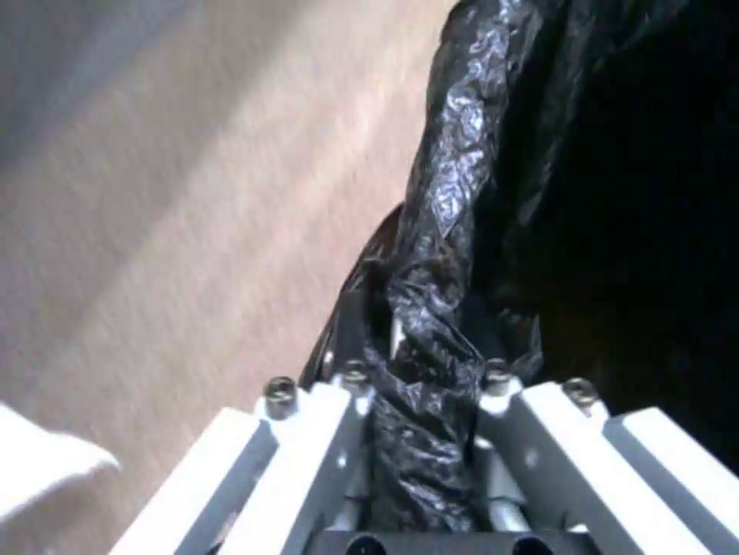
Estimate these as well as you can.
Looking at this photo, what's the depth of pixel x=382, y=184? 0.449 m
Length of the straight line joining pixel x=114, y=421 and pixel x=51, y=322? 0.100 m
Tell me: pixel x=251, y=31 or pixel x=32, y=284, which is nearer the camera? pixel x=32, y=284
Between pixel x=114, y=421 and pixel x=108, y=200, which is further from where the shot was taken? pixel x=108, y=200
